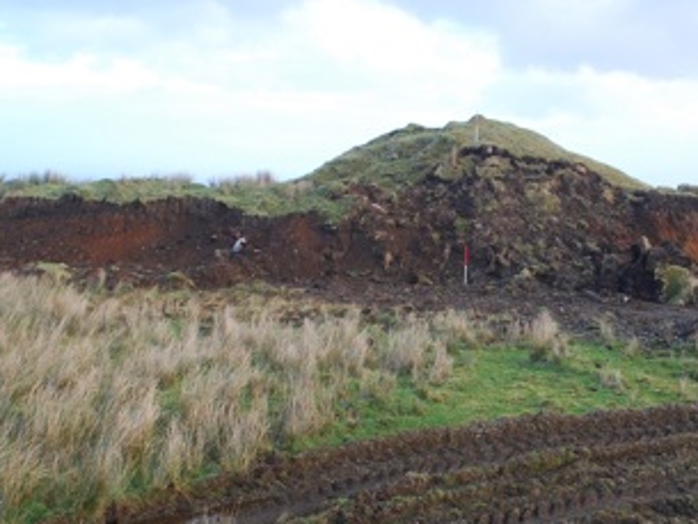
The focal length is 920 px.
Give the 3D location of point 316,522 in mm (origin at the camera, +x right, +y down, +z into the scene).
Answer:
(-233, 2053, 7543)

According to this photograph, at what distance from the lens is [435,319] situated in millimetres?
15977

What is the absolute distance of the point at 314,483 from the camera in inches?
338

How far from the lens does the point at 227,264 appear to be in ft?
74.0

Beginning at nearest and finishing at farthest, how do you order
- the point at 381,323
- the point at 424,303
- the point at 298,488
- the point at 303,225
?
the point at 298,488
the point at 381,323
the point at 424,303
the point at 303,225

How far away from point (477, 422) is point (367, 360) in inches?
113

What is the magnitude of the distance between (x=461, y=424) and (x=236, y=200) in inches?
660

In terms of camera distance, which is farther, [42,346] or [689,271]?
[689,271]

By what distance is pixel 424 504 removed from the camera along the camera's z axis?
25.9ft

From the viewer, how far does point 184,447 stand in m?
8.86

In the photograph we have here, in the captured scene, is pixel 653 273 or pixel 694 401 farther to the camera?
pixel 653 273

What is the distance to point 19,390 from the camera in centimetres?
1047

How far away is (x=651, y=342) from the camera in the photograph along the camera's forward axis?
1515cm

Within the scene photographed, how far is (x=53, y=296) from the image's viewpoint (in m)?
16.2

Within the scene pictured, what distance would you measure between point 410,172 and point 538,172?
3841mm

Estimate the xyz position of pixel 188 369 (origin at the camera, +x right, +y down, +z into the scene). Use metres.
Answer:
(-1.91, 1.30, 11.74)

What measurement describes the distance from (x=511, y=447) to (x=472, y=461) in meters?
0.59

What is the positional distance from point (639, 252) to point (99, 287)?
12843 millimetres

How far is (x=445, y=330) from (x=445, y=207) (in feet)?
35.2

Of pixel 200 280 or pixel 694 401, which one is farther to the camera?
pixel 200 280

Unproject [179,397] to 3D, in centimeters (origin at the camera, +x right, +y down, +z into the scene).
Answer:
(-179, 144, 1042)

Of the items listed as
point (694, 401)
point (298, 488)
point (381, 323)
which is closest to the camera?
point (298, 488)

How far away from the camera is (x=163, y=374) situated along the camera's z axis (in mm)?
11373
